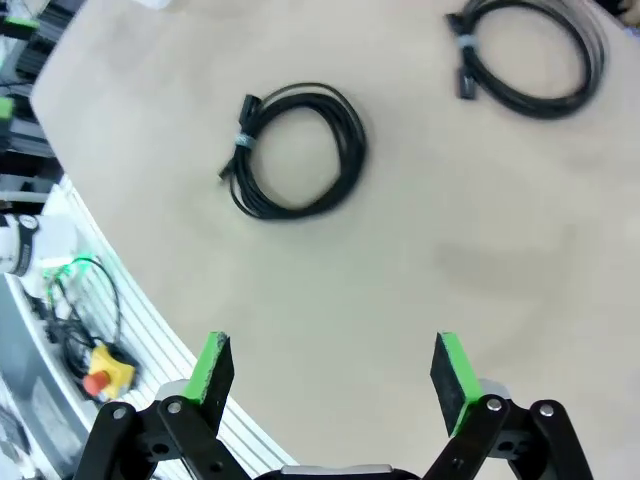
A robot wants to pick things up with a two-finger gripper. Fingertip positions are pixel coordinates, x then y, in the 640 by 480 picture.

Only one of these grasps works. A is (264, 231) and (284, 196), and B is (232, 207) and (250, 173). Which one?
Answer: A

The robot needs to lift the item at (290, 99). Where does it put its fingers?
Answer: [[246, 224], [272, 180]]

